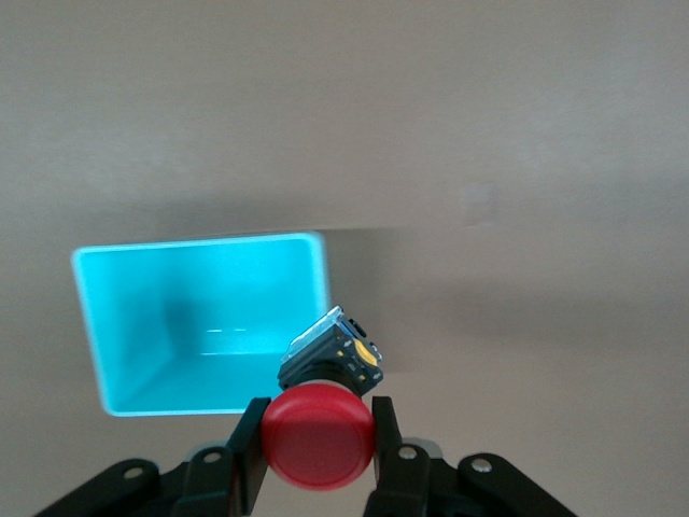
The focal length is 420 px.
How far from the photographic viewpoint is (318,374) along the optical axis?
0.149 meters

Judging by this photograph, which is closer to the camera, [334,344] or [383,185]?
[334,344]

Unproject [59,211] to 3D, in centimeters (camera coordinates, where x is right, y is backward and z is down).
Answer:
(-21.2, -30.5, -3.8)

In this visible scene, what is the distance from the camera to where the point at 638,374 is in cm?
30.2

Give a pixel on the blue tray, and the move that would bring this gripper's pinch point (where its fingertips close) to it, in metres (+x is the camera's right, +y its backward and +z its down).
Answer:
(199, 324), offset (-0.102, -0.152, -0.016)

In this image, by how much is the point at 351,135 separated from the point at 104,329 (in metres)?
0.200

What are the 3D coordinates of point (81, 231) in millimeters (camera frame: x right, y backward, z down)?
(-198, -307, -24)

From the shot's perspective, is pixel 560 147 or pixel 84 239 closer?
pixel 560 147

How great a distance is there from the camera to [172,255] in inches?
12.04

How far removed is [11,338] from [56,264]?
7.7 centimetres

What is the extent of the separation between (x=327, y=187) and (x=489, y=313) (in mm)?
146

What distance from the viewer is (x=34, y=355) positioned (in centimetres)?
33.1

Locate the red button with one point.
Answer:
(320, 436)

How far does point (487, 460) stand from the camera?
0.109m

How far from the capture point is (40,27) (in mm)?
278

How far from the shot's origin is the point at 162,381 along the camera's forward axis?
0.287 meters

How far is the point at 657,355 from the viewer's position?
11.72 inches

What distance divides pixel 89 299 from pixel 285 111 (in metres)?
0.170
